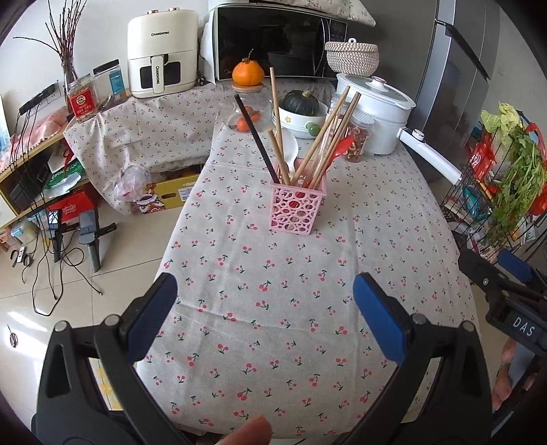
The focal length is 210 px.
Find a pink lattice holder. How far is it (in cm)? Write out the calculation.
Location: (295, 206)
Endpoints: (271, 205), (319, 205)
Size in the image = 319 − 271 = 48 px
Real size ≈ 7.0 cm
Distance from the camera = focal length × real size ÷ size in the image = 210 × 7.0 ÷ 48 = 30.6 cm
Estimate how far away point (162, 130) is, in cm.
58.2
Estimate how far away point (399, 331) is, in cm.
6.0
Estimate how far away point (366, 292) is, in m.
0.094
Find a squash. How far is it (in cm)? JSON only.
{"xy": [299, 102], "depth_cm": 48.3}
